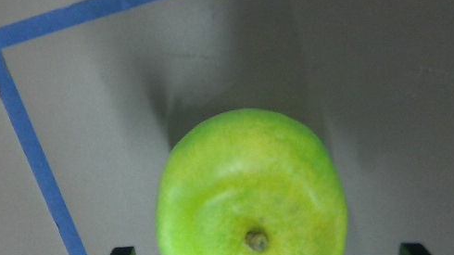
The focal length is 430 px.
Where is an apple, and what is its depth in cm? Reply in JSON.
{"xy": [252, 204], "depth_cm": 15.3}
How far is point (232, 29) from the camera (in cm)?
20.2
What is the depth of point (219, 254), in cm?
15.7
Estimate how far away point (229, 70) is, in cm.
20.7
